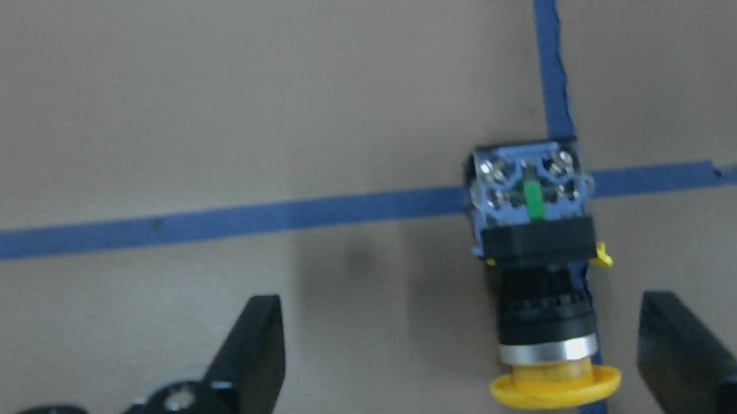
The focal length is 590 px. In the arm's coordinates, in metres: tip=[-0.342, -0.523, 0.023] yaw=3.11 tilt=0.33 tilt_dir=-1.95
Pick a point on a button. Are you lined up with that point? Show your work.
Button: pixel (540, 271)
Going straight down, the gripper lands at: (440, 295)
Gap right in the image ≈ 0.026 m
Gap up in the image ≈ 0.010 m
Image right, in the arm's axes = (cos(yaw), sin(yaw)) = (cos(3.11), sin(3.11)) = (-1.000, 0.032)
Image up, in the arm's axes = (-sin(yaw), cos(yaw)) = (-0.032, -1.000)
Move = gap right × image right + gap up × image up = 0.026 × (-1.000, 0.032) + 0.010 × (-0.032, -1.000) = (-0.026, -0.009) m
Goal = tip + move = (-0.342, -0.523) + (-0.026, -0.009) = (-0.368, -0.532) m
Length of the move = √((-0.026)² + (-0.009)²) = 0.028 m
Lined up (within 0.02 m)? 0.028 ≥ 0.02, so no
